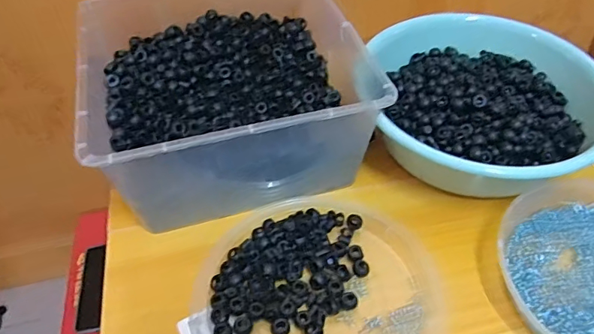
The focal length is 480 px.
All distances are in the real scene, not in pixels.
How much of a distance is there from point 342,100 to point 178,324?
31.4 centimetres

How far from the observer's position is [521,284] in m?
0.467

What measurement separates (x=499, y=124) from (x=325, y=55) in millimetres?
234

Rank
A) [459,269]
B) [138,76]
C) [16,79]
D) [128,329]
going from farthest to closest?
[16,79]
[138,76]
[459,269]
[128,329]

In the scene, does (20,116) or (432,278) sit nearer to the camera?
(432,278)

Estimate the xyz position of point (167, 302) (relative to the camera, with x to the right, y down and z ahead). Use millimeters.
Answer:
(-125, 131, 468)

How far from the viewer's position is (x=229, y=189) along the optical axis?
0.514 metres

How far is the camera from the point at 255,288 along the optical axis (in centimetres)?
46.8

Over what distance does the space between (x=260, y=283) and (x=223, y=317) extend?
0.047 metres

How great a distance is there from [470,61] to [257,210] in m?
0.344

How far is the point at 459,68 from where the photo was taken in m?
0.590

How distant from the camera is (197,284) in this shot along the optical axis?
47.8 centimetres

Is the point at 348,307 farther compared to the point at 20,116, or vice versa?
the point at 20,116

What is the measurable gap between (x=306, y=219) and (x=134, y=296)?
0.185m

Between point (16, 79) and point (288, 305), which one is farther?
point (16, 79)

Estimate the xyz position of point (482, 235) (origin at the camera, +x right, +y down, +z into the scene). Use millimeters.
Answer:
(204, 75, 513)

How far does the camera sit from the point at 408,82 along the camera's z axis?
602 millimetres

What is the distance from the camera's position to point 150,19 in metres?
0.643

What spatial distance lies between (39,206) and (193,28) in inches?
18.58

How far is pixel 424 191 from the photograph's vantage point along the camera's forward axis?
22.05 inches

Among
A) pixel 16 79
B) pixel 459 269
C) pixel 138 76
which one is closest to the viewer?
pixel 459 269

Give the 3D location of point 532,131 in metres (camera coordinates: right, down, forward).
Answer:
(0.270, -0.040, 0.535)

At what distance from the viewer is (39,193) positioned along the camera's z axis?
852mm
